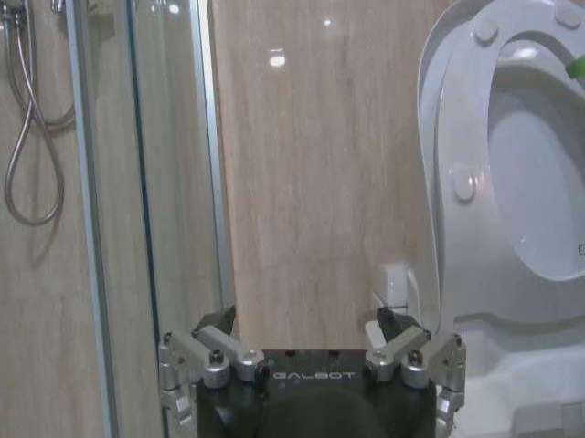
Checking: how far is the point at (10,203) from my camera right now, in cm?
79.1 cm

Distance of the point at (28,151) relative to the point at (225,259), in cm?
57.3 cm

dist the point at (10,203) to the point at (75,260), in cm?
20.0 cm

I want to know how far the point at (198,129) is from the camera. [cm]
78.2 cm

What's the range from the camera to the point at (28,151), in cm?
79.5 cm

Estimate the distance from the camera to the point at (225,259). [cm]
80.1 cm

